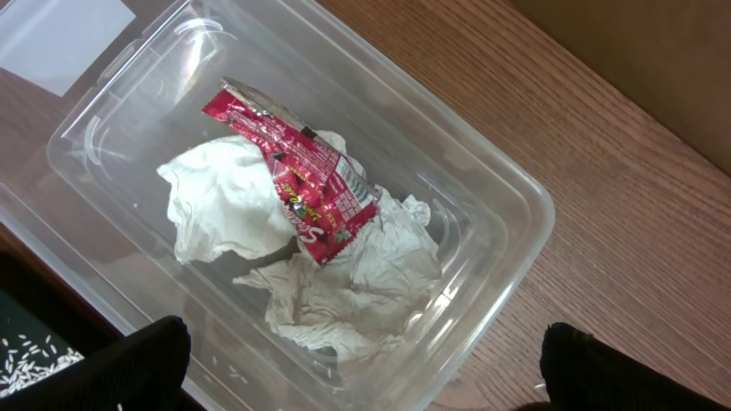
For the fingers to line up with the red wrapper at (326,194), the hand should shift 1 in to the left.
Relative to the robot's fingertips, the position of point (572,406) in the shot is lower.
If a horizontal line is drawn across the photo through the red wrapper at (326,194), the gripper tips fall below it.
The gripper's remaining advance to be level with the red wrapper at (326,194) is 6 in.
